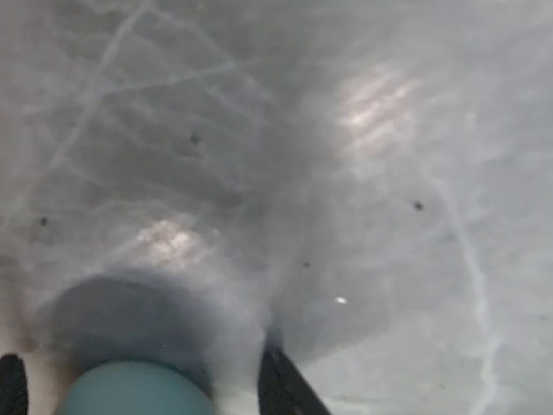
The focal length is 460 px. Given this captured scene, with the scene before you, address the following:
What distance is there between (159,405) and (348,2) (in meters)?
0.08

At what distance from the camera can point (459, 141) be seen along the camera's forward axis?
3.14 inches

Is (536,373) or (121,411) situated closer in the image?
(121,411)

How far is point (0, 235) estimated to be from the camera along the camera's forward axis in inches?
3.11

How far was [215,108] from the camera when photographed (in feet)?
0.23

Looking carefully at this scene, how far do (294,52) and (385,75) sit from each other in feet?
0.04

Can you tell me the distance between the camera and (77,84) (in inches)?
2.54

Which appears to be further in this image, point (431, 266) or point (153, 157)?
point (431, 266)

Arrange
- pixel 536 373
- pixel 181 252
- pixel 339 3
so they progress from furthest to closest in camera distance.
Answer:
1. pixel 536 373
2. pixel 181 252
3. pixel 339 3

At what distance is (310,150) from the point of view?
77 mm

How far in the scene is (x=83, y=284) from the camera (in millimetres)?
88

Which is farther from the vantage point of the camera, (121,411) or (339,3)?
(121,411)

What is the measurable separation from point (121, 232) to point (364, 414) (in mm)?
67

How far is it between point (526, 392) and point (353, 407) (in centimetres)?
3.2

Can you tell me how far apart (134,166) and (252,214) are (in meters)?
0.02

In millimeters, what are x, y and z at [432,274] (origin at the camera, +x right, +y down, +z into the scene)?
(25, 10, 95)

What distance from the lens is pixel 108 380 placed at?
0.10 m

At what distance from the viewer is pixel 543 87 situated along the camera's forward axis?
76mm

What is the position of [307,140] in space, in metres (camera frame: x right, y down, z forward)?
(0.004, -0.010, 0.076)

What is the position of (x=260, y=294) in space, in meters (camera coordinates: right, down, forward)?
(-0.004, 0.015, 0.094)

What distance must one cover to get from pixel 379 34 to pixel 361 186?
2.4 centimetres

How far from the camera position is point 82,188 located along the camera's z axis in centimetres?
7.6

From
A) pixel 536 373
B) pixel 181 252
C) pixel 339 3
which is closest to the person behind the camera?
pixel 339 3
